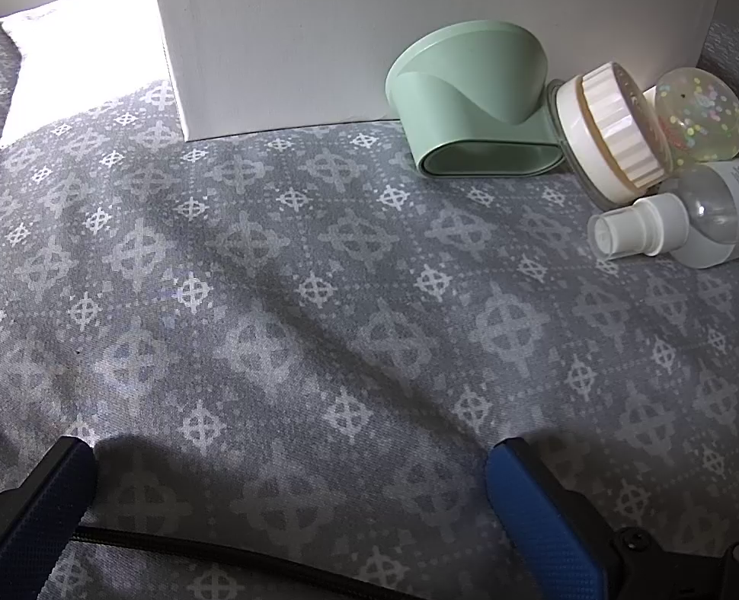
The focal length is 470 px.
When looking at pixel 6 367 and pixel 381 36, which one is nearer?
pixel 6 367

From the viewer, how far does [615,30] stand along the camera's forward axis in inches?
7.47

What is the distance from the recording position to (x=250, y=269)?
0.15m

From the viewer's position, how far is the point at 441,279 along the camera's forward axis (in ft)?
0.51

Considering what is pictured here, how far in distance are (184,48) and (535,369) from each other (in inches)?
6.90

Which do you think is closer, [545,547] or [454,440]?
[545,547]

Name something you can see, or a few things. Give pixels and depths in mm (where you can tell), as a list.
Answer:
- mint green scoop (475,104): 175 mm
- clear spray bottle (705,215)
- grey patterned bedspread (215,296): 141 mm
- clear glitter ball (701,113)
- round cream jar (608,131): 162 mm
- white box (369,5): 165 mm

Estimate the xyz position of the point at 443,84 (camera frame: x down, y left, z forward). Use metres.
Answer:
(-0.087, -0.033, 0.177)

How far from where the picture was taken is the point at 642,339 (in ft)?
0.49

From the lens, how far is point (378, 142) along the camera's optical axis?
201mm

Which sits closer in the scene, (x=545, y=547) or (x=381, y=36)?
(x=545, y=547)

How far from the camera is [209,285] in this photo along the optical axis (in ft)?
0.47

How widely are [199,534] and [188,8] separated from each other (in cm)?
18.0

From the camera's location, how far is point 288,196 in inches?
6.81

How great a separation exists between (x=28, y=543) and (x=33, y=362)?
0.07m

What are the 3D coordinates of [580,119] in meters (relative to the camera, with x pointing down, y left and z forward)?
(-0.072, -0.088, 0.169)

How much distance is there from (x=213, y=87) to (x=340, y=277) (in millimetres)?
104

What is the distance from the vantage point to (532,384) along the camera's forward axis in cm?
13.5
